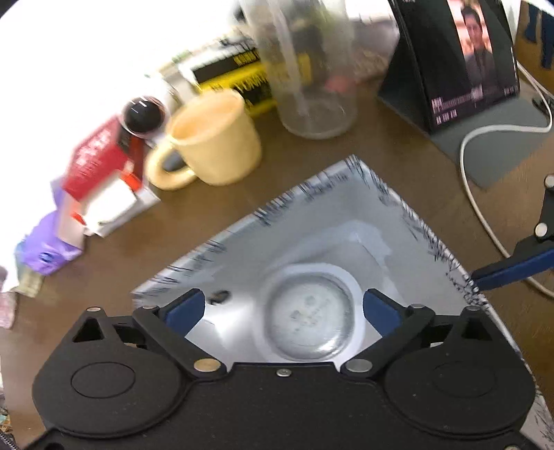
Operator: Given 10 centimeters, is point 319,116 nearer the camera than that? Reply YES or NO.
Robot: NO.
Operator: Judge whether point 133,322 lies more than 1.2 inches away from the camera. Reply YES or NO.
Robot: YES.
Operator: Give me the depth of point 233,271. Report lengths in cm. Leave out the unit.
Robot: 16.0
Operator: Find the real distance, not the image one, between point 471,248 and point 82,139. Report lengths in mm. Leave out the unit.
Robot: 513
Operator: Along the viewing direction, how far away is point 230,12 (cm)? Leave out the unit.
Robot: 25.8
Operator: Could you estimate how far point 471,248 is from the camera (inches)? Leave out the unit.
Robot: 7.4
